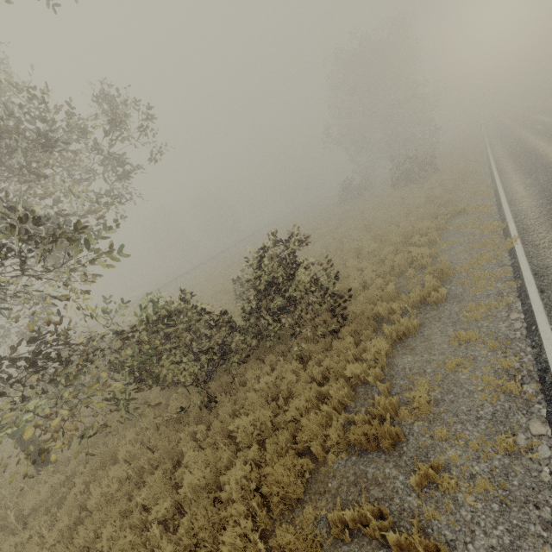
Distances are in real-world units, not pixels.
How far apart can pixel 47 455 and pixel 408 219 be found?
62.9 feet

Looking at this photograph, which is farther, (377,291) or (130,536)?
(377,291)

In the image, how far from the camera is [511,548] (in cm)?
314

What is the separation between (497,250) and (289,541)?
9902mm

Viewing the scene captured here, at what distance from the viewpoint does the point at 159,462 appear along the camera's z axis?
22.0ft

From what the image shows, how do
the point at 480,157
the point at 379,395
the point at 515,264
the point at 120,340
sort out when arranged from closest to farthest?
1. the point at 379,395
2. the point at 120,340
3. the point at 515,264
4. the point at 480,157

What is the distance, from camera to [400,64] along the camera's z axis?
33.1m

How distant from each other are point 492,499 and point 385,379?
2722mm

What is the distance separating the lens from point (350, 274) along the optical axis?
12711 millimetres

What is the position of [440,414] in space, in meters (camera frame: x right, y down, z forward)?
(2.93, 2.47, 4.93)

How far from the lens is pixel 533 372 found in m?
4.85

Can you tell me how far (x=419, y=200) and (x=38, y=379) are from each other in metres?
21.2

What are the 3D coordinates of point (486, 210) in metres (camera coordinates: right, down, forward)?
(9.47, -2.96, 12.39)

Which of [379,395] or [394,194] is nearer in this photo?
[379,395]

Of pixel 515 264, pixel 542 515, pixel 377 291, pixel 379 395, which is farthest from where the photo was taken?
pixel 377 291

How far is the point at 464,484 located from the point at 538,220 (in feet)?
31.5

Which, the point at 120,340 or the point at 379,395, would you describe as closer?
the point at 379,395

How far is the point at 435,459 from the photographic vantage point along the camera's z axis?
404cm

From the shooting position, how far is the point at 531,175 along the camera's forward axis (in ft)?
45.0

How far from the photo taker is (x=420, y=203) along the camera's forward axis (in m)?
18.3
